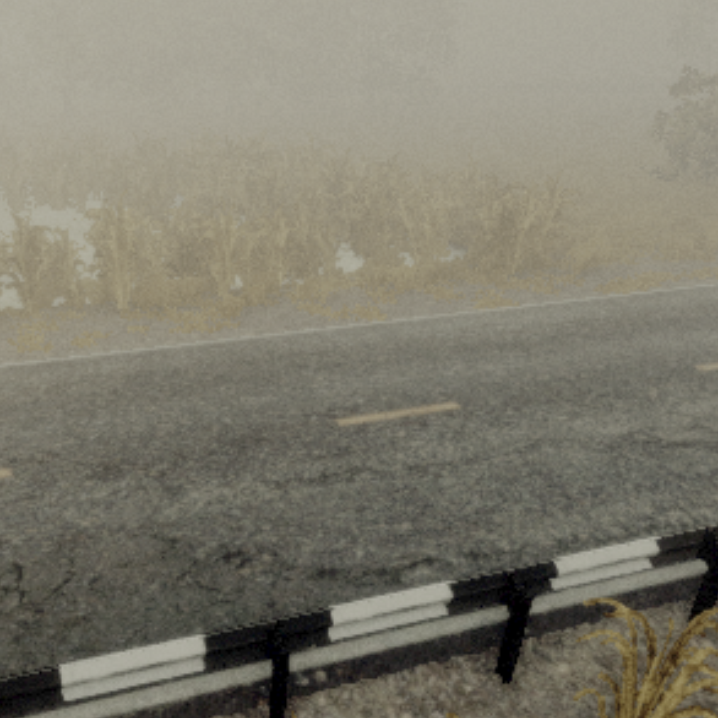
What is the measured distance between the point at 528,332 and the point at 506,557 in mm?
6764

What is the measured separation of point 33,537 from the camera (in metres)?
7.08

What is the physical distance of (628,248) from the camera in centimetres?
2026

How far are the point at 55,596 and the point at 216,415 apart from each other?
155 inches

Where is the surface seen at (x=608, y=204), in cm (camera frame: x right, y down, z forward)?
(642, -394, 2384)

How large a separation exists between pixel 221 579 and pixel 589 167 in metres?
27.6

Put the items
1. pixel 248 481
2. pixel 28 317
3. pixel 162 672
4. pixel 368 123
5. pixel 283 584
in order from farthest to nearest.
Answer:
pixel 368 123 > pixel 28 317 > pixel 248 481 > pixel 283 584 > pixel 162 672

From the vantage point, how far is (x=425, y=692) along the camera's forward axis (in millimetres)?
6232

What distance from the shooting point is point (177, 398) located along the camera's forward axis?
1039 cm

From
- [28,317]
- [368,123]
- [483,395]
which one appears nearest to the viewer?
[483,395]

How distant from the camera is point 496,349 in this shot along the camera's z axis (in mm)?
13120

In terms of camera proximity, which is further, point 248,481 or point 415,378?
point 415,378

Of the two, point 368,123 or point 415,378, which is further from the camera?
point 368,123

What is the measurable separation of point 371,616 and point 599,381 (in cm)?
719

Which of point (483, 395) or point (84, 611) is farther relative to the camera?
point (483, 395)

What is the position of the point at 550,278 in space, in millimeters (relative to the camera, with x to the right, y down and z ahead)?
(3816, -1553, 18140)

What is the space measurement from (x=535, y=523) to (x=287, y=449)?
2.83 meters

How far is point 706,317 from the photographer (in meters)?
15.4

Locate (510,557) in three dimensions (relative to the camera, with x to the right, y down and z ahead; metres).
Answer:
(1.41, 1.96, 7.86)

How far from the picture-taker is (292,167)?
24255 mm

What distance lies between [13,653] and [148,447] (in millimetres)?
3550

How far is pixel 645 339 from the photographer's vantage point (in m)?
14.0
